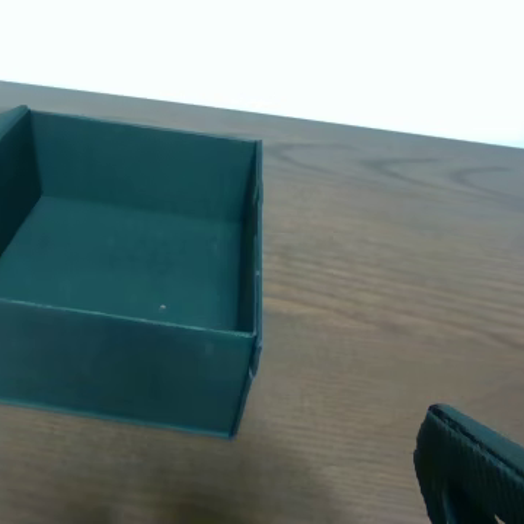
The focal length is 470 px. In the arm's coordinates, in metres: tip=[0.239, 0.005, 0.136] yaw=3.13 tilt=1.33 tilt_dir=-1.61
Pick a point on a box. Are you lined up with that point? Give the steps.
Box: pixel (40, 245)
Where the gripper would land, going straight down: below the image
Error right in the image ≈ -0.103 m
Error up in the image ≈ 0.230 m
Image right, in the arm's axes = (cos(yaw), sin(yaw)) = (cos(3.13), sin(3.13)) = (-1.000, 0.012)
Image up, in the arm's axes = (-sin(yaw), cos(yaw)) = (-0.012, -1.000)
Move = error right × image right + error up × image up = -0.103 × (-1.000, 0.012) + 0.230 × (-0.012, -1.000) = (0.100, -0.231) m
New position = tip + move = (0.239, 0.005) + (0.100, -0.231) = (0.339, -0.226) m
Length of the move = √(0.100² + (-0.231)²) = 0.252 m
Lined up (within 0.02 m)? 0.252 ≥ 0.02, so no
